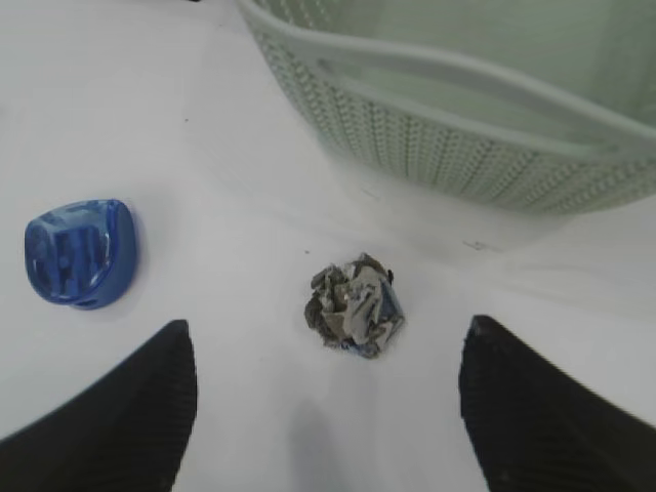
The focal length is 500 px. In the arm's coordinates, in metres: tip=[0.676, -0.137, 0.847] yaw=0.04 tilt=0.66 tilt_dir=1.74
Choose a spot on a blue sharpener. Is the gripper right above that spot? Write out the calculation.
Blue sharpener: at (80, 245)
Going straight down, the gripper lands at: (337, 335)
Offset right in the image ≈ -0.095 m
Offset up in the image ≈ 0.033 m
Image right, in the arm's axes = (cos(yaw), sin(yaw)) = (cos(0.04), sin(0.04)) = (0.999, 0.040)
Image up, in the arm's axes = (-sin(yaw), cos(yaw)) = (-0.040, 0.999)
Move = offset right · image right + offset up · image up = -0.095 · (0.999, 0.040) + 0.033 · (-0.040, 0.999) = (-0.096, 0.029) m
Target = tip + move = (0.676, -0.137) + (-0.096, 0.029) = (0.580, -0.108) m
Distance to move = √((-0.096)² + 0.029²) = 0.100 m
Lined up (within 0.02 m)? 0.100 ≥ 0.02, so no
